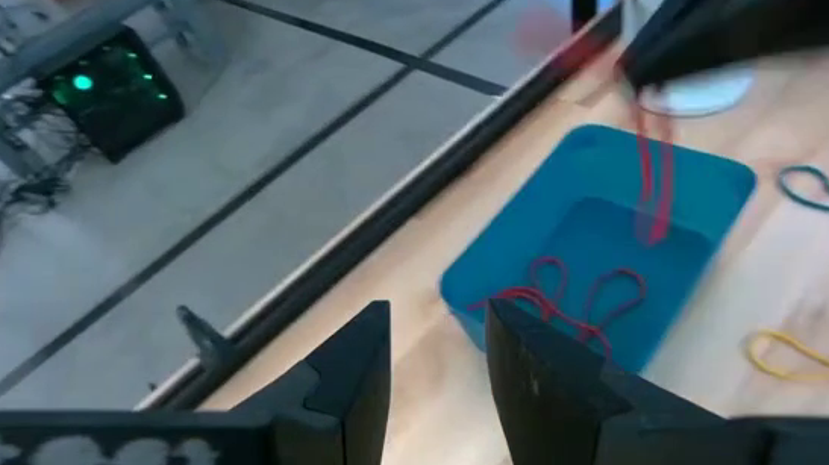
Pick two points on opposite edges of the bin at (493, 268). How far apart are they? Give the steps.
Actual size: about 13.5 cm
Edges: (512, 196), (683, 300)
Size in pixels = sqrt((683 - 512)^2 + (300 - 196)^2) = 200 px
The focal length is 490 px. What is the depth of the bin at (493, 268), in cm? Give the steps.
Distance from the camera = focal length * actual size / size in pixels = 490 * 13.5 / 200 = 33.1 cm
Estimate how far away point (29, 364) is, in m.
1.725
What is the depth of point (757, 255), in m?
0.338
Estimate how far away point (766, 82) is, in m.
0.437
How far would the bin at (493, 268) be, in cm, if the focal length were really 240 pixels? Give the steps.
Distance from the camera = focal length * actual size / size in pixels = 240 * 13.5 / 200 = 16.2 cm
